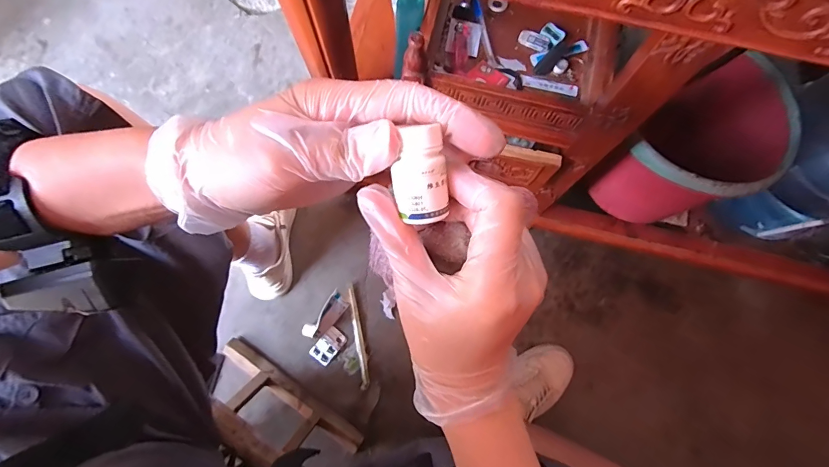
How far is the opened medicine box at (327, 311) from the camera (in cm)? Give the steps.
Opposite edges: (346, 293), (307, 337)
Physical size ~ 12.1 cm
Apparent size = sqrt((346 - 307)**2 + (337 - 293)**2) = 59 px
Focal length ~ 400 px
Distance from the camera = focal length * physical size / apparent size = 400 * 12.1 / 59 = 82.0 cm
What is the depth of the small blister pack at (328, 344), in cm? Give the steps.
Opposite edges: (340, 331), (316, 360)
Physical size ~ 7.9 cm
Apparent size = sqrt((340 - 316)**2 + (360 - 331)**2) = 38 px
Distance from the camera = focal length * physical size / apparent size = 400 * 7.9 / 38 = 83.2 cm
